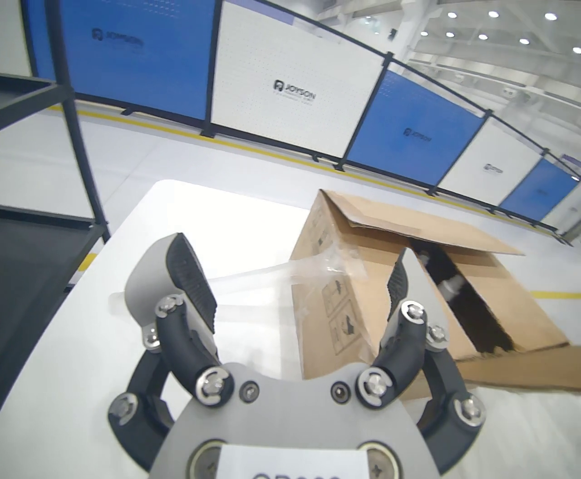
### Report the depth difference of the spot at x=311, y=124 with respect to the spot at x=526, y=329.
A. 14 ft
B. 10 ft
C. 7 ft
C.

### The spot at x=431, y=201 — depth?
A. 60 ft
B. 17 ft
C. 9 ft
D. 32 ft
C.

### Quick one: depth of the spot at x=449, y=163?
A. 9 ft
B. 5 ft
A.

### What's the distance between the spot at x=311, y=124 and the box at x=344, y=289?
A. 8 ft
B. 5 ft
A.

